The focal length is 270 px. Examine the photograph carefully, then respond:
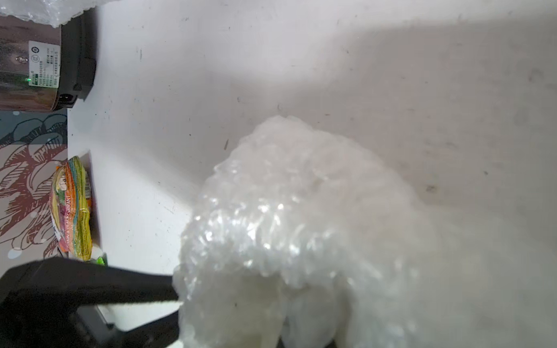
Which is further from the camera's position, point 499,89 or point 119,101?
point 119,101

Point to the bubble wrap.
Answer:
(318, 242)

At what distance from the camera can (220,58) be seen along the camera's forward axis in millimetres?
187

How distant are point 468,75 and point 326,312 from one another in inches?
3.50

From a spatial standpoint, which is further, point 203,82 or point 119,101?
point 119,101

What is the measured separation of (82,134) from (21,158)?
18.7 cm

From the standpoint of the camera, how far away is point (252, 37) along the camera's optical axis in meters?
0.163

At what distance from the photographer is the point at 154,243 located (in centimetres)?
28.6

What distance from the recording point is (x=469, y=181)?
0.306ft

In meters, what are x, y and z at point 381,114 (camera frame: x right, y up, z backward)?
(0.046, 0.024, -0.113)

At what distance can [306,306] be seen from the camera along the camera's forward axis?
79 mm

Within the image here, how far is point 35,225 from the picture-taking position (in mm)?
574

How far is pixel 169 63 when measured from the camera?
23.5 cm

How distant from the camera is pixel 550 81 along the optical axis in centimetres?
7.5

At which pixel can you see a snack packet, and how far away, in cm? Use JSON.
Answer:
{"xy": [74, 204], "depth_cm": 40.3}

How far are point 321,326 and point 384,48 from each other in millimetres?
100

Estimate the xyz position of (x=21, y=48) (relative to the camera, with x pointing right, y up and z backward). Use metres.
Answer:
(-0.279, 0.130, -0.319)

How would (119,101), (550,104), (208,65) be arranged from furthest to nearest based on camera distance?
(119,101) → (208,65) → (550,104)

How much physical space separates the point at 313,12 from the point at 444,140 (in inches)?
3.37
